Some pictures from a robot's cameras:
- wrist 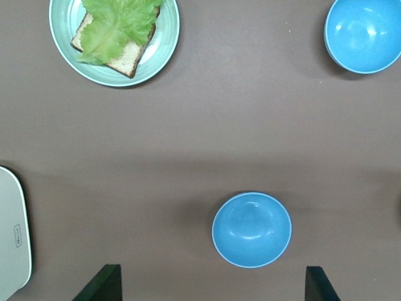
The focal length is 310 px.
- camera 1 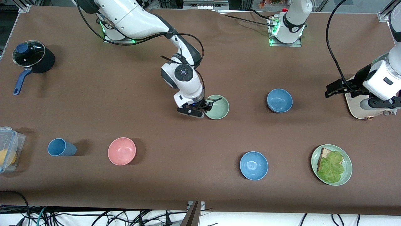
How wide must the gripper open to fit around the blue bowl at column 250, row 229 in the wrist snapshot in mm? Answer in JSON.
{"value_mm": 135}
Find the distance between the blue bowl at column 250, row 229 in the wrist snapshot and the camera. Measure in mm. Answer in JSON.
{"value_mm": 568}
